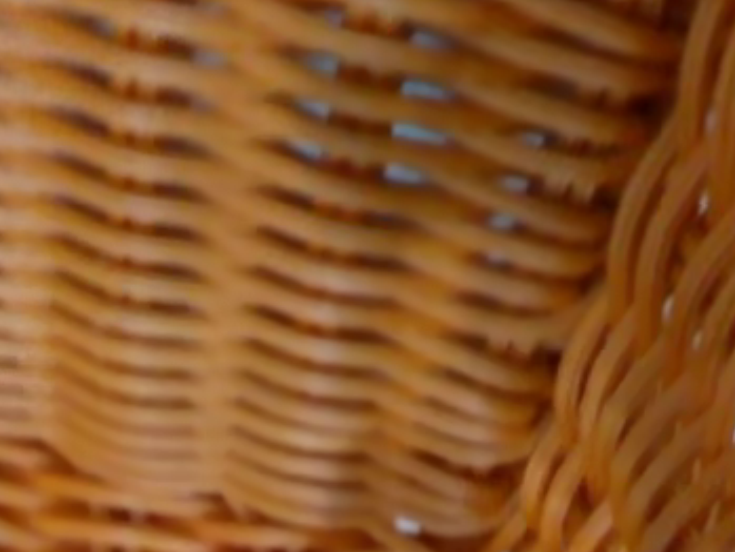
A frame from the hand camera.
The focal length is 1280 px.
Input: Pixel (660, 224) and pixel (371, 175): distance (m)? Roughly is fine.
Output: 0.04 m
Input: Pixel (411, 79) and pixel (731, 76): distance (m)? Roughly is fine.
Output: 0.04 m
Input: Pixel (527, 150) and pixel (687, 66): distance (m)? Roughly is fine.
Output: 0.02 m
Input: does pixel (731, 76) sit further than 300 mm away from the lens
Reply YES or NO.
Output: NO
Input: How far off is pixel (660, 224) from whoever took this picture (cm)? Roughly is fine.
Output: 15 cm
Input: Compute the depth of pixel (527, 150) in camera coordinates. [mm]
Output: 157 mm
